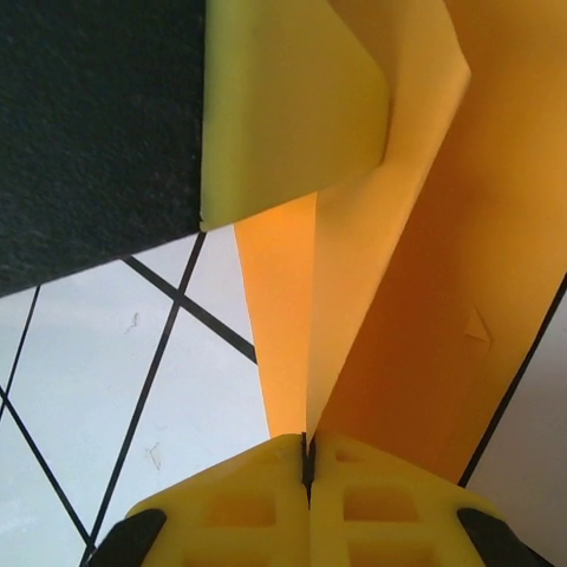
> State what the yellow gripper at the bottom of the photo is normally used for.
It is used for grasping and holding objects.
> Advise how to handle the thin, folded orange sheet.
Grip it gently by an edge so that it doesn't crease or tear.
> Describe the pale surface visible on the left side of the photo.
It is a whitish, tile-like surface crossed by dark lines.
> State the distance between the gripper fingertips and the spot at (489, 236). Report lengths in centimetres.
5.7 cm
